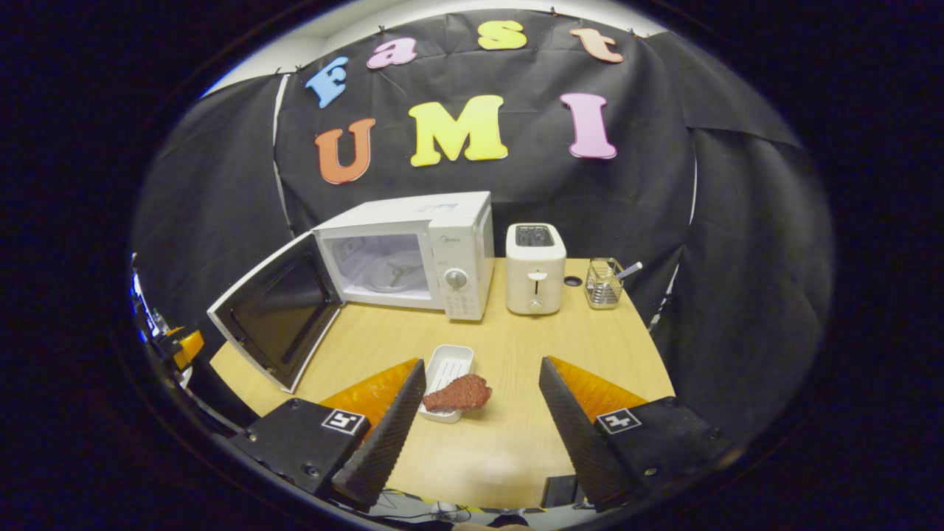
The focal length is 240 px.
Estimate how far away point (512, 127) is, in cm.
67.9
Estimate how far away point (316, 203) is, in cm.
90.1
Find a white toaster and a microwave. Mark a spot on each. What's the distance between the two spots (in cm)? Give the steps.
White toaster: pixel (535, 253), depth: about 46.1 cm
Microwave: pixel (391, 253), depth: about 72.9 cm
Offset across the image: about 39.2 cm
Depth offset = 72.9 - 46.1 = 26.8 cm
Straight-line distance = sqrt(offset across the image^2 + depth offset^2) = sqrt(39.2^2 + 26.8^2) = 47.5 cm
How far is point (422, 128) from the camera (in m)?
0.706
